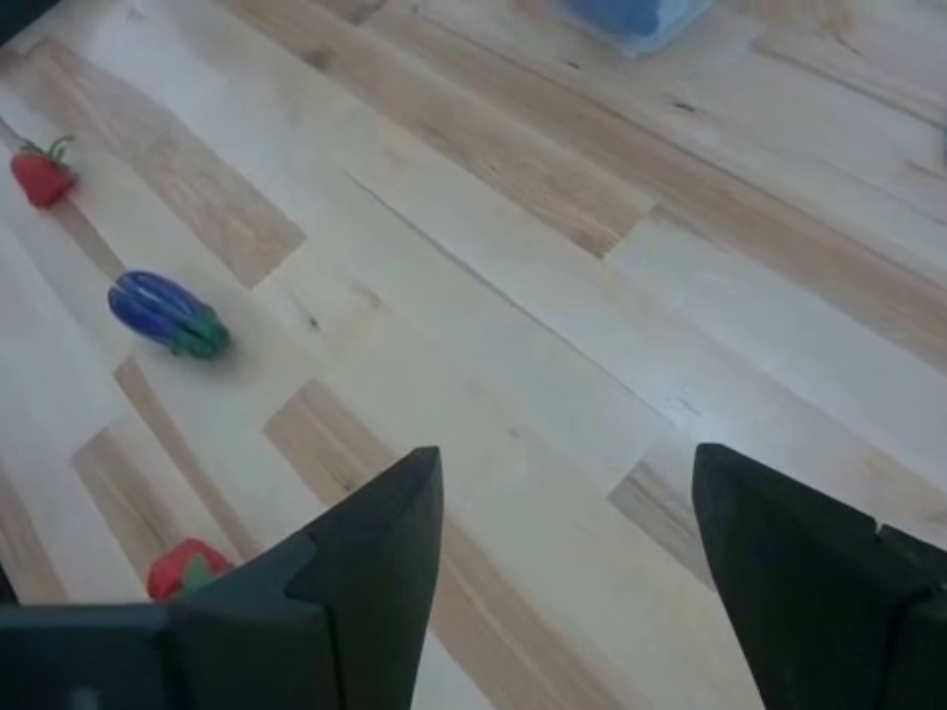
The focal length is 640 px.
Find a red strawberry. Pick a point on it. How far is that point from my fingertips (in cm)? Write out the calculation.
Where the fingertips would meet: pixel (571, 469), depth ≈ 10.9 cm
Red strawberry: pixel (44, 176), depth ≈ 42.1 cm
Forward = object depth − fingertip depth = 42.1 − 10.9 = 31.2 cm
Right of the fingertips ≈ -31.9 cm
Down from the fingertips ≈ -14.0 cm
Total distance = √(forward² + right² + down²) = √(31.2² + (-31.9)² + (-14.0)²) = 46.8 cm
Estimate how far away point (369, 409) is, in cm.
31.6
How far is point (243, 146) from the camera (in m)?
0.418
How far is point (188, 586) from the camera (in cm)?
26.9
